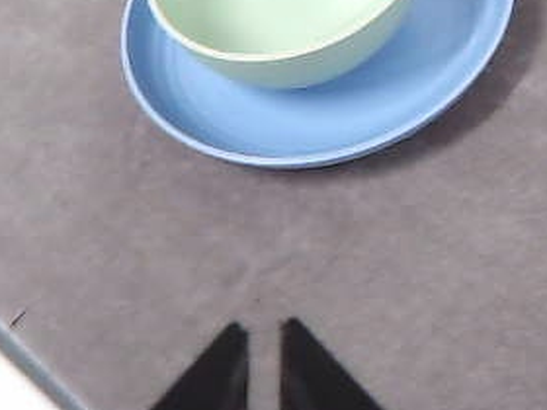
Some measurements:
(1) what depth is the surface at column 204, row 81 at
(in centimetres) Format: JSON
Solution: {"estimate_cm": 44.6}
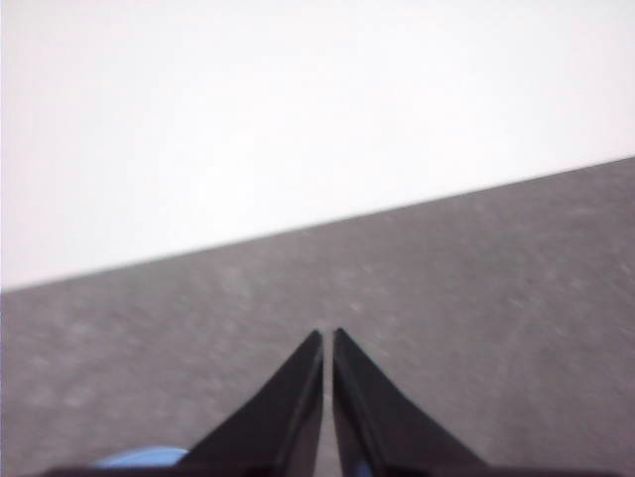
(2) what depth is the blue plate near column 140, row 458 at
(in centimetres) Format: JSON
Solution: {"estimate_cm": 34.8}
